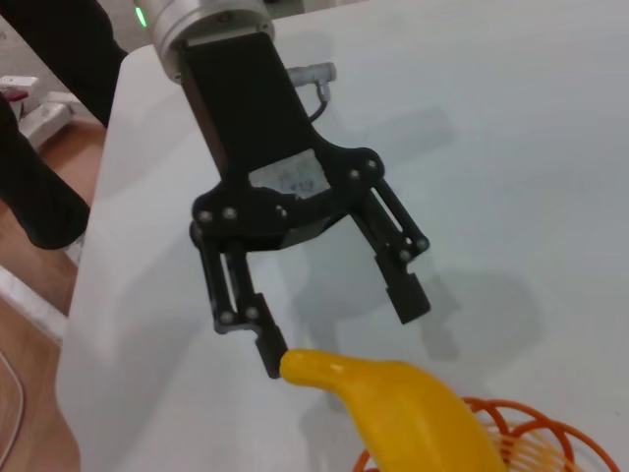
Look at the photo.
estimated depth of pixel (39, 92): 82.3 inches.
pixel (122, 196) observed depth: 18.0 inches.
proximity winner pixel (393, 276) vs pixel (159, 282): Pixel (393, 276).
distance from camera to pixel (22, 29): 42.1 inches.
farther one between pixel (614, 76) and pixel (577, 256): Pixel (614, 76).
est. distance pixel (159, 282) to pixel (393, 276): 7.3 inches.
